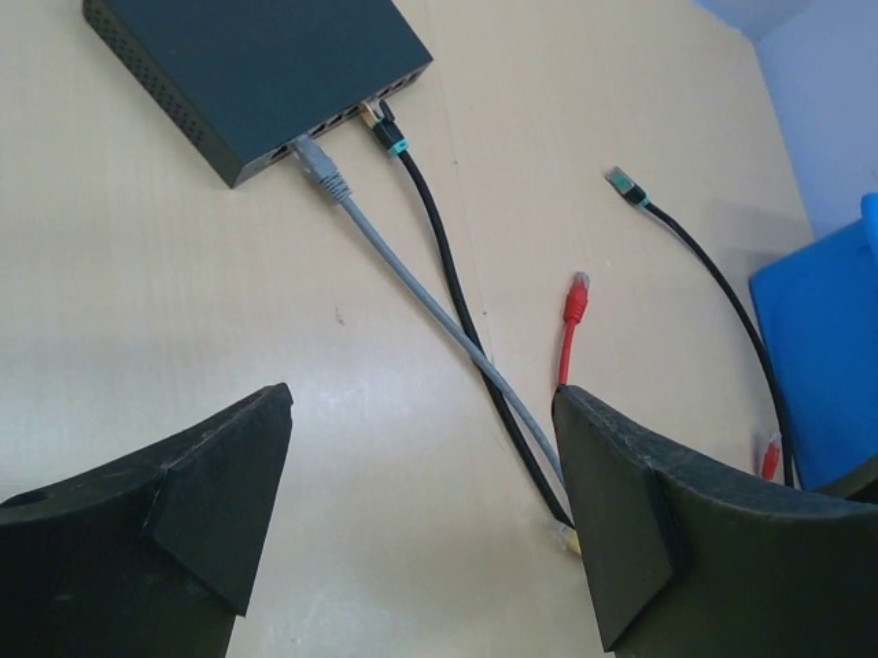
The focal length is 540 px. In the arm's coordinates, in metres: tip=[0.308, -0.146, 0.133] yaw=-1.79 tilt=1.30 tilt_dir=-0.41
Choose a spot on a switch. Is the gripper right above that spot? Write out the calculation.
Switch: pixel (261, 69)
Going straight down, the gripper lands at: (282, 451)
Error right in the image ≈ -0.039 m
Error up in the image ≈ 0.178 m
Image right, in the arm's axes = (cos(yaw), sin(yaw)) = (cos(-1.79), sin(-1.79)) = (-0.217, -0.976)
Image up, in the arm's axes = (-sin(yaw), cos(yaw)) = (0.976, -0.217)
Move = error right · image right + error up · image up = -0.039 · (-0.217, -0.976) + 0.178 · (0.976, -0.217) = (0.182, -0.001) m
Target = tip + move = (0.308, -0.146) + (0.182, -0.001) = (0.490, -0.147) m
Distance to move = √(0.182² + (-0.001)²) = 0.182 m
Lined up (within 0.02 m)? 0.182 ≥ 0.02, so no
